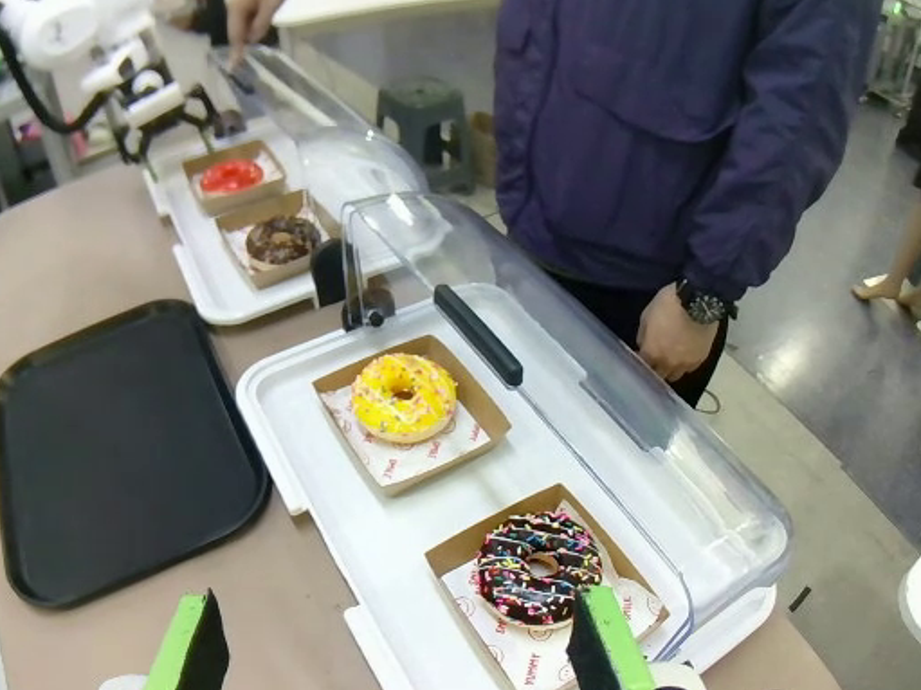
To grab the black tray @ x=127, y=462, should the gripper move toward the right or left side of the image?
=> Left.
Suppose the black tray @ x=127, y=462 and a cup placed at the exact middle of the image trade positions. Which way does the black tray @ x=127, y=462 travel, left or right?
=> Right.
